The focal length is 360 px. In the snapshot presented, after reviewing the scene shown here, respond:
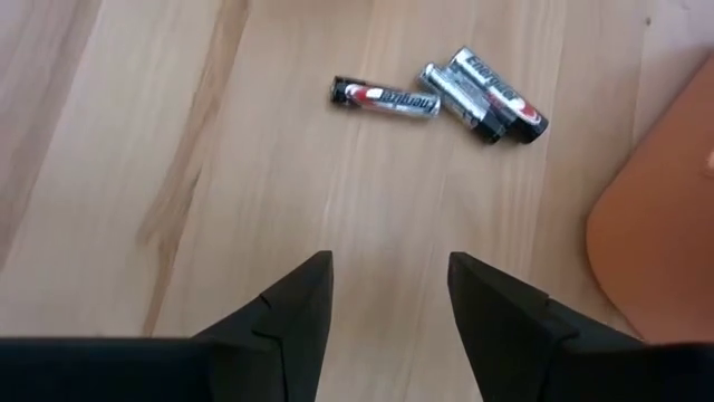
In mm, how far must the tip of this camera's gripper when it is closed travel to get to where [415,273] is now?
36

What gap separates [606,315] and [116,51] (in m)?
0.222

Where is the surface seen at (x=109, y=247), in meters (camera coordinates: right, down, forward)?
(-0.081, 0.014, 0.118)

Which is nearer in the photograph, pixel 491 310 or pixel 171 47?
pixel 491 310

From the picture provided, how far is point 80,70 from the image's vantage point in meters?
0.122

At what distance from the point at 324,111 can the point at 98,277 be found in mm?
95

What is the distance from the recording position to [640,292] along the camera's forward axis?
0.134m

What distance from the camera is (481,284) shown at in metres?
0.084

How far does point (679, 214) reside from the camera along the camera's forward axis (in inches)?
4.52

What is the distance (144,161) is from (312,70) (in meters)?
0.069

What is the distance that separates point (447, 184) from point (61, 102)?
14.1 centimetres

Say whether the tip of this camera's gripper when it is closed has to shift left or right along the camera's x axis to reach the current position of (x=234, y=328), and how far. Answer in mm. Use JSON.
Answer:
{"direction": "left", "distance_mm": 31}

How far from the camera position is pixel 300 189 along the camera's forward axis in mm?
135

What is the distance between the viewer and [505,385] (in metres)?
0.074

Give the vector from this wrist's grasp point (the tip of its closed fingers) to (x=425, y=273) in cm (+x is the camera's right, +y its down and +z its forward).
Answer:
(1.6, 0.9, 3.3)

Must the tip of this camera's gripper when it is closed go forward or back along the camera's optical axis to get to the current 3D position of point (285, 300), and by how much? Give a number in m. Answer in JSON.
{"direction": "back", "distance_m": 0.037}

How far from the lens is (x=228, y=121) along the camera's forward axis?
13.1cm

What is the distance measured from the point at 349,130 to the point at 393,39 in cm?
4.4

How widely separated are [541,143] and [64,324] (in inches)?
7.58

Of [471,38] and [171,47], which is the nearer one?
[171,47]

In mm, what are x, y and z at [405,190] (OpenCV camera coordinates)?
(19, -5, 144)

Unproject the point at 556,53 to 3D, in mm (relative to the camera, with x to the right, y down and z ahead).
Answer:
(93, -70, 169)

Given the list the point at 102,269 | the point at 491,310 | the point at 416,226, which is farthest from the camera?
the point at 416,226

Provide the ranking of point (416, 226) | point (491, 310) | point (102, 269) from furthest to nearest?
1. point (416, 226)
2. point (102, 269)
3. point (491, 310)

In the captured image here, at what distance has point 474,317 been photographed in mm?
88

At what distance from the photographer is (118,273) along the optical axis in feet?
0.387

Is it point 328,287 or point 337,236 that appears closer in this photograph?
point 328,287
